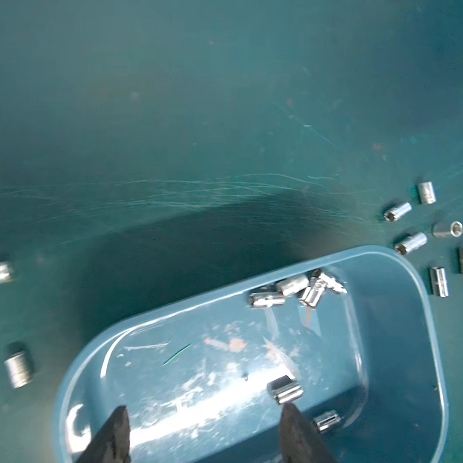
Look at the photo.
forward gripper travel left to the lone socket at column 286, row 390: 9.6 cm
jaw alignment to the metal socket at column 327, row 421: 10.2 cm right, then 15.3 cm down
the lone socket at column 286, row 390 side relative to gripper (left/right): right
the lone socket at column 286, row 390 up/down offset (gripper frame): 12.6 cm down
